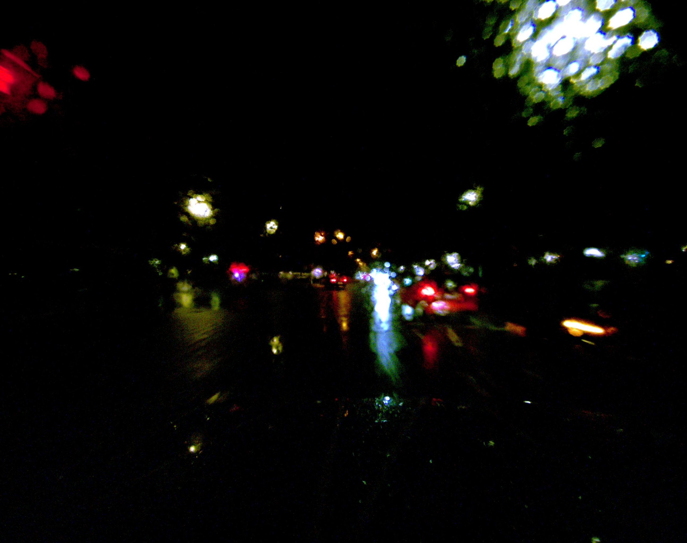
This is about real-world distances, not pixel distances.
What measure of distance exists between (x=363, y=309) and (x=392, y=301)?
9.27ft

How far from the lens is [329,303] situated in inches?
526

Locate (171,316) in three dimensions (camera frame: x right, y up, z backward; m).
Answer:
(-7.02, -1.70, -9.75)

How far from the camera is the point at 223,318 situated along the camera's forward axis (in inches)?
372

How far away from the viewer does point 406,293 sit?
29.8ft

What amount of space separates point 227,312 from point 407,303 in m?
8.01

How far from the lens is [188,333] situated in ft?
22.6

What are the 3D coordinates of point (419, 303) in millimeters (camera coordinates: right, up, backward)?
(2223, -866, -7166)

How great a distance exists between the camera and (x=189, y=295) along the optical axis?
21.6 m

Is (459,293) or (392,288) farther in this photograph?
(392,288)

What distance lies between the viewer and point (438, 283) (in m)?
7.13

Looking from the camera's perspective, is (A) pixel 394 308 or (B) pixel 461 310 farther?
(A) pixel 394 308

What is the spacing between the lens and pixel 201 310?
12153 millimetres

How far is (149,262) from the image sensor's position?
1010 cm

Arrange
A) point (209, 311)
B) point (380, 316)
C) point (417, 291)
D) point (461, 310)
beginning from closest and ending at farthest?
point (461, 310) < point (417, 291) < point (380, 316) < point (209, 311)

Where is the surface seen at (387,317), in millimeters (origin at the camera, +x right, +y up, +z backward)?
(1522, -1529, -8523)

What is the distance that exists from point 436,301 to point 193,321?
27.0 feet

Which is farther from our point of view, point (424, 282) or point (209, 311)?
point (209, 311)

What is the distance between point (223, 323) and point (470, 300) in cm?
802

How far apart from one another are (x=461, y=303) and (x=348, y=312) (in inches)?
173

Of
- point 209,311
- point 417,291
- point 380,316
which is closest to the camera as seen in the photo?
point 417,291

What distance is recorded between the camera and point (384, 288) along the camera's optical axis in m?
21.9

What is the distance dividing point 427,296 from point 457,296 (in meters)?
0.83
